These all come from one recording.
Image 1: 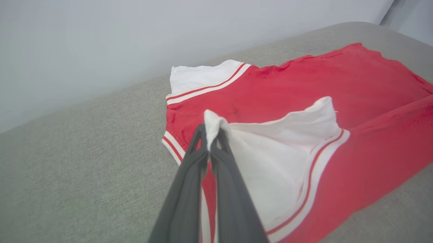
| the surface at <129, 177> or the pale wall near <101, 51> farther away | The pale wall near <101, 51>. |
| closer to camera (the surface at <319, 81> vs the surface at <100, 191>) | The surface at <100, 191>. |
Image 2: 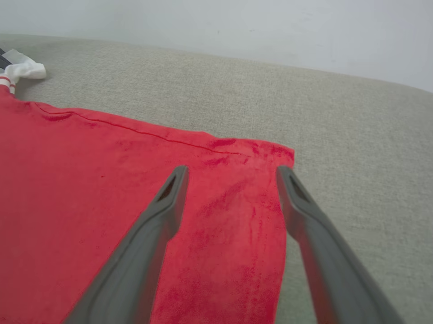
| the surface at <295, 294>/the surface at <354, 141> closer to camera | The surface at <295, 294>. |
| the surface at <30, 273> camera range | 132 mm. |
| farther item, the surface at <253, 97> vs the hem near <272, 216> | The surface at <253, 97>. |
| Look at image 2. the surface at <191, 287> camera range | 126 mm. |
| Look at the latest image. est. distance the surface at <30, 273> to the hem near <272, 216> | 154 mm. |
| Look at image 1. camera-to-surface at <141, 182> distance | 190 mm. |
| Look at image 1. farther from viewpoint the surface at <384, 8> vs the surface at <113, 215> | The surface at <384, 8>. |
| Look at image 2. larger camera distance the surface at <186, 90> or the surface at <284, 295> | The surface at <186, 90>. |
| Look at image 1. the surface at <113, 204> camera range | 176 mm. |
